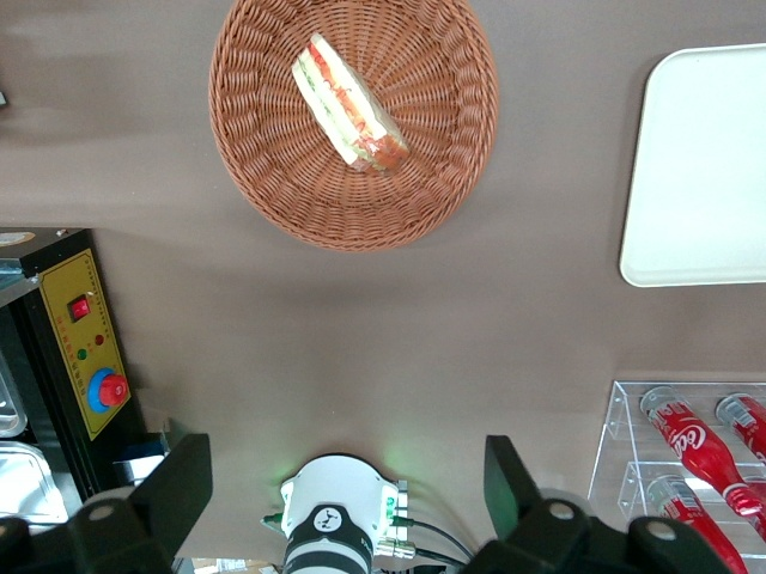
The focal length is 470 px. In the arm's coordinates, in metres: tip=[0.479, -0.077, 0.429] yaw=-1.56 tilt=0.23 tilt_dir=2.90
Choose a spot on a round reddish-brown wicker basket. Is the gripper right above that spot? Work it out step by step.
Round reddish-brown wicker basket: at (421, 54)
Going straight down, the gripper lands at: (393, 204)
Error right in the picture: about 0.032 m
Error up in the picture: about 0.158 m
Picture right, in the arm's axes = (cos(yaw), sin(yaw)) = (cos(-1.56), sin(-1.56)) = (0.011, -1.000)
Picture up, in the arm's axes = (-sin(yaw), cos(yaw)) = (1.000, 0.011)
Move = error right * picture right + error up * picture up = 0.032 * (0.011, -1.000) + 0.158 * (1.000, 0.011) = (0.158, -0.030) m
Target = tip + move = (0.479, -0.077) + (0.158, -0.030) = (0.637, -0.107) m
Distance to move = sqrt(0.158^2 + (-0.030)^2) = 0.161 m
Lined up (within 0.02 m)? 0.161 >= 0.02, so no
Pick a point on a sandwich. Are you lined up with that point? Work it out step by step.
Sandwich: at (360, 128)
Going straight down, the gripper lands at: (393, 204)
Error right in the picture: about -0.024 m
Error up in the picture: about 0.089 m
Picture right, in the arm's axes = (cos(yaw), sin(yaw)) = (cos(-1.56), sin(-1.56)) = (0.011, -1.000)
Picture up, in the arm's axes = (-sin(yaw), cos(yaw)) = (1.000, 0.011)
Move = error right * picture right + error up * picture up = -0.024 * (0.011, -1.000) + 0.089 * (1.000, 0.011) = (0.089, 0.025) m
Target = tip + move = (0.479, -0.077) + (0.089, 0.025) = (0.568, -0.052) m
Distance to move = sqrt(0.089^2 + 0.025^2) = 0.092 m
Lined up (within 0.02 m)? 0.092 >= 0.02, so no
